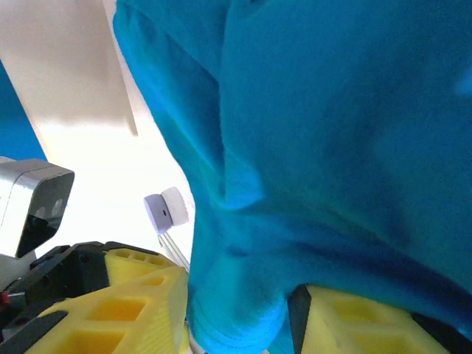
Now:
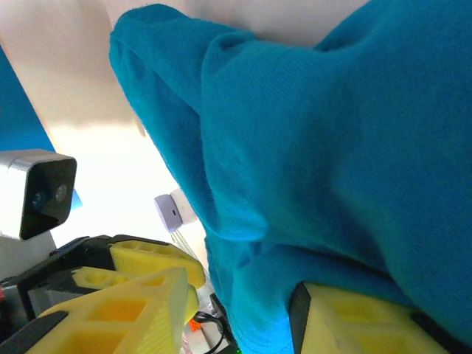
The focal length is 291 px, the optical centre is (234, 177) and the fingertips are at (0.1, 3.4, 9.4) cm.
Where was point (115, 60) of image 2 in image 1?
[124, 26]
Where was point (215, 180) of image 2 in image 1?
[231, 135]
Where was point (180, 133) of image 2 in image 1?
[194, 96]
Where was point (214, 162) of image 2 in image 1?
[233, 115]
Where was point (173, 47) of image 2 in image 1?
[190, 5]
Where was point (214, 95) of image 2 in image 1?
[243, 39]
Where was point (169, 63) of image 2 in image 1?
[184, 23]
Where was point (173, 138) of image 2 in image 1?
[187, 102]
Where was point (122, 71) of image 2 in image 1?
[133, 36]
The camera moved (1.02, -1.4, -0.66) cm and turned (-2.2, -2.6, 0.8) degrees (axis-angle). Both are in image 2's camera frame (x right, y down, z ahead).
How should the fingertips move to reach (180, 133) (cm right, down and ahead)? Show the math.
Same point in image 1: (194, 96)
Lens distortion: small
With the camera's turn undone = (194, 96) rotated by (2.2, 2.6, -0.8) degrees = (206, 85)
Parallax in y = 85 − 133 = -48 px
Pixels from centre = 85 − 177 = -92 px
Depth = (focal length × move down − pixels from centre × move ahead) ÷ parallax = (291 × (-1.4) − (-92) × (-0.66)) ÷ (-48) = (-407.4 − 60.72) ÷ (-48) = -468.12 ÷ (-48) = 9.8 cm
Right of the camera = (x − centre x) × depth ÷ focal length = (180 − 234) × 9.8 ÷ 291 = -1.8 cm
Down from the camera = (y − centre y) × depth ÷ focal length = (133 − 177) × 9.8 ÷ 291 = -1.5 cm
Offset = (right, down, depth) − fingertips = (-1.8, -1.5, 9.8) − (0.1, 3.4, 9.4) = (-1.9, -4.9, 0.4) cm
Would the fingertips close on that exact spot? no
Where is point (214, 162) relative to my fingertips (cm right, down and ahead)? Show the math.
Same point in image 1: (233, 115)
Lens distortion: small
With the camera's turn undone = (233, 115) rotated by (2.2, 2.6, -0.8) degrees = (245, 103)
Parallax in y = 103 − 162 = -59 px
Pixels from centre = 103 − 177 = -74 px
Depth = (focal length × move down − pixels from centre × move ahead) ÷ parallax = (291 × (-1.4) − (-74) × (-0.66)) ÷ (-59) = (-407.4 − 48.84) ÷ (-59) = -456.24 ÷ (-59) = 7.7 cm
Right of the camera = (x − centre x) × depth ÷ focal length = (214 − 234) × 7.7 ÷ 291 = -0.5 cm
Down from the camera = (y − centre y) × depth ÷ focal length = (162 − 177) × 7.7 ÷ 291 = -0.4 cm
Offset = (right, down, depth) − fingertips = (-0.5, -0.4, 7.7) − (0.1, 3.4, 9.4) = (-0.6, -3.8, -1.7) cm
Would the fingertips close on that exact spot? no
